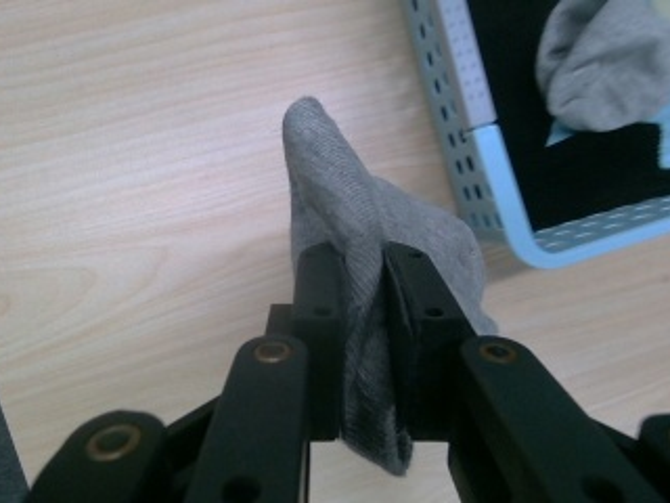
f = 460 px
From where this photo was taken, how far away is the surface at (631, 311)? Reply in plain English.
Roughly 0.295 m.
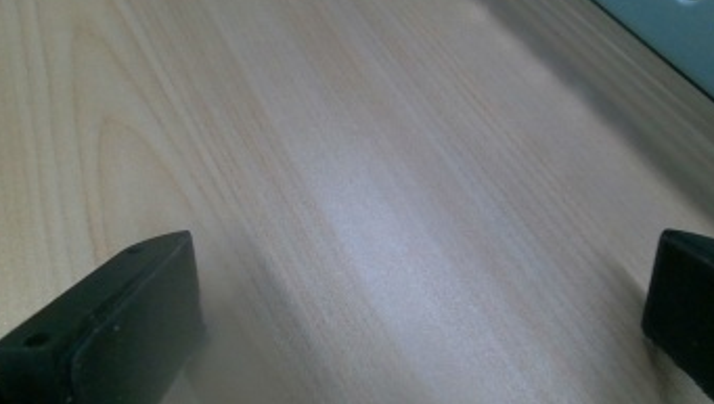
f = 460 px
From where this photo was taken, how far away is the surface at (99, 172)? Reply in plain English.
Roughly 0.119 m.
